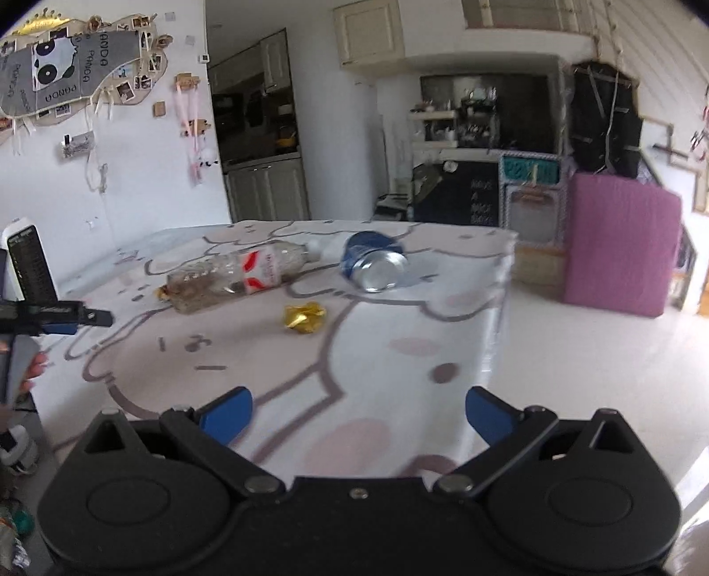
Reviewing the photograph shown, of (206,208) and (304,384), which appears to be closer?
(304,384)

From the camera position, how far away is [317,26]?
1685 millimetres

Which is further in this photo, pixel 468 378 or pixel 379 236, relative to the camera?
pixel 379 236

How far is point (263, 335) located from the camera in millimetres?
350

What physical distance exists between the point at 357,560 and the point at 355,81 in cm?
259.3

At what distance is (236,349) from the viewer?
0.330 meters

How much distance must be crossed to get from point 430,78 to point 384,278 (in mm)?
2344

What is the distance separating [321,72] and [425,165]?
3.337ft

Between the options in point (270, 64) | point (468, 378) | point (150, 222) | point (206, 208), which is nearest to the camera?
point (468, 378)

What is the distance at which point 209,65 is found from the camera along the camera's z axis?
2.284 meters

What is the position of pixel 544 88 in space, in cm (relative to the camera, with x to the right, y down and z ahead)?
(125.5, -151.1, 164.9)

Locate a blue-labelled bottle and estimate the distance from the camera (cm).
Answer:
[375,262], 38.3 cm

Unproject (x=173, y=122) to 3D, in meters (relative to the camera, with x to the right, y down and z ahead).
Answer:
(-0.785, -0.773, 1.054)

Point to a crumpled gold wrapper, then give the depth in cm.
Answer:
(304, 316), 34.9 cm

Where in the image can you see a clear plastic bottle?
(234, 276)

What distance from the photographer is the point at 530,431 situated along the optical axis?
0.242 ft

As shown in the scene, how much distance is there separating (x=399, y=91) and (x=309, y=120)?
728 millimetres

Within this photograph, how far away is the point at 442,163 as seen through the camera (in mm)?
1982

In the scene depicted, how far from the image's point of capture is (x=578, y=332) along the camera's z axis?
4.803ft

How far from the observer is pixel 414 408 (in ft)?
0.765
